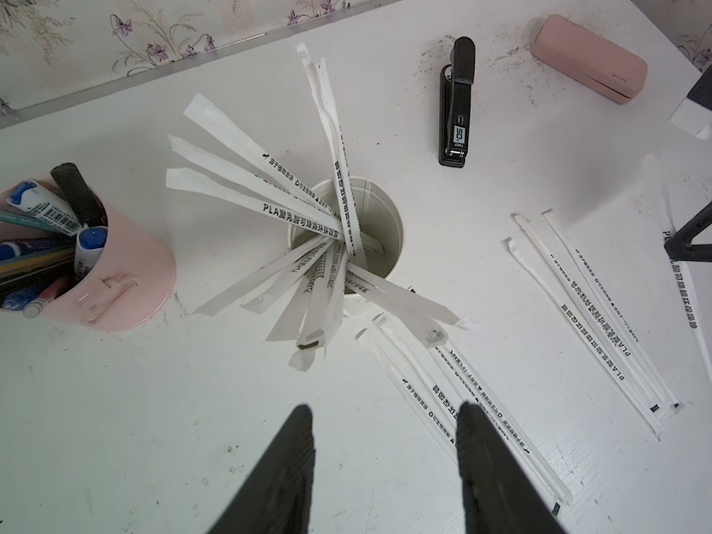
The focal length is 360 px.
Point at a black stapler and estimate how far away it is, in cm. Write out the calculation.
Position in the image: (456, 86)
Edge pixels: (449, 166), (460, 37)
Apparent size = √((460 - 449)² + (166 - 37)²) = 129 px
True size ≈ 15.3 cm
Distance = focal length · true size / apparent size = 360 · 15.3 / 129 = 42.7 cm
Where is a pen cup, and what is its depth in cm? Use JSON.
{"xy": [121, 293], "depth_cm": 28.2}
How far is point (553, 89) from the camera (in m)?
0.526
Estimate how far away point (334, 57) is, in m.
0.492
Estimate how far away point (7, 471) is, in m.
0.291
